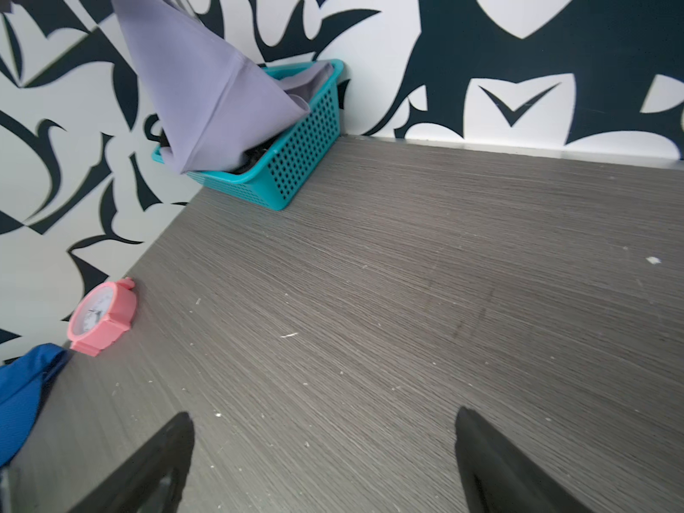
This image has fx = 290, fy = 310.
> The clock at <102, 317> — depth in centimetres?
44.2 cm.
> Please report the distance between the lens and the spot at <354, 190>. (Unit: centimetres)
45.2 cm.
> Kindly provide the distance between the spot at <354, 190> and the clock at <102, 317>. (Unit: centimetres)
44.5 cm.
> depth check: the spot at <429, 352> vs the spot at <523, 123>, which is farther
The spot at <523, 123>.
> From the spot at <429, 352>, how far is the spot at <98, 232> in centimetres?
66.2 cm.
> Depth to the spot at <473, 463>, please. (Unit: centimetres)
8.4 cm.
